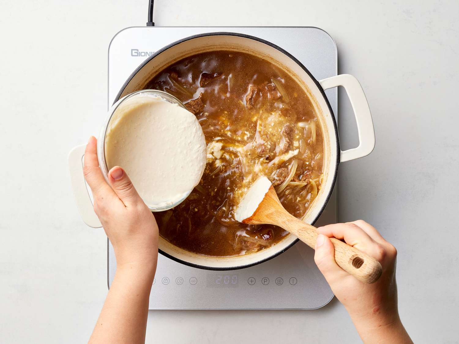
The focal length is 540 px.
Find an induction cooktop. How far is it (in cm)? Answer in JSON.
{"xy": [275, 272], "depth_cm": 72.3}
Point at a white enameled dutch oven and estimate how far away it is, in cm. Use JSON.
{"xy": [321, 114], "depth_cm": 68.4}
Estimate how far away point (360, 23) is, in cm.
74.6
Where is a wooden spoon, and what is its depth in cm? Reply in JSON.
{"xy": [278, 215], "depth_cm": 62.7}
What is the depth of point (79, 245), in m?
0.735
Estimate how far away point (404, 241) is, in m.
0.744
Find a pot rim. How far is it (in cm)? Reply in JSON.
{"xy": [324, 99], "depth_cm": 64.1}
